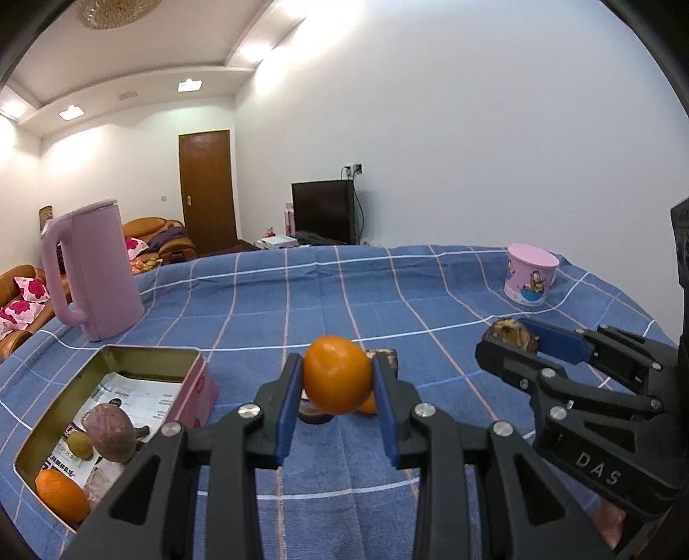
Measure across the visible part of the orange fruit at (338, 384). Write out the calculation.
Real size: about 3.7 cm
Edges: (338, 336), (338, 415)
Size in the image = 415 - 336 = 79 px
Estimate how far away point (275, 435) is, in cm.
7.1
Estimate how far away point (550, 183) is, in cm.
72.1
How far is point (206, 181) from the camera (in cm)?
361.1
